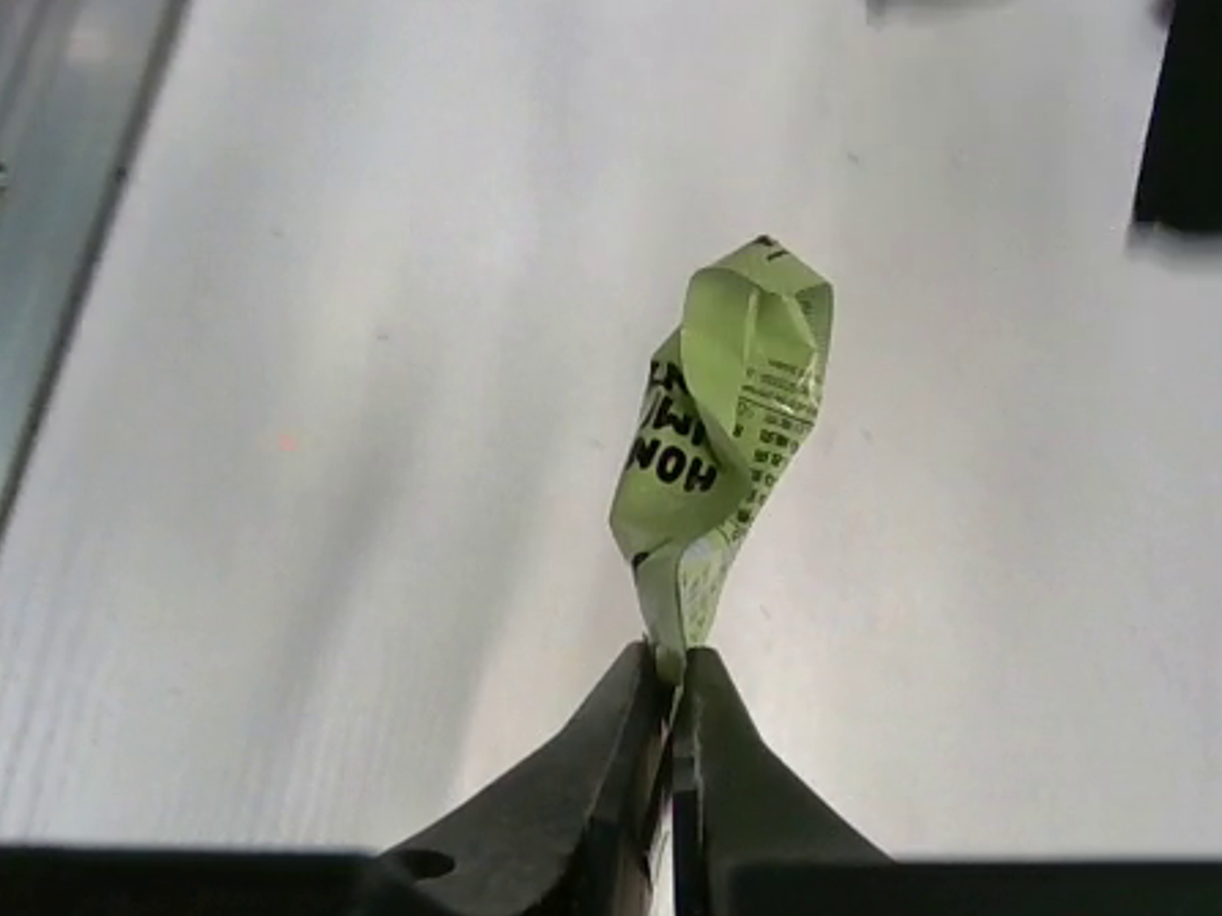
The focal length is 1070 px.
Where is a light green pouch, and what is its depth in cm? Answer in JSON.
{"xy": [736, 375], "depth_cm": 14.3}
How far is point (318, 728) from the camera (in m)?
0.269
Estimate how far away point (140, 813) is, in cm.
25.0
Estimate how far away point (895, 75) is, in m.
0.386
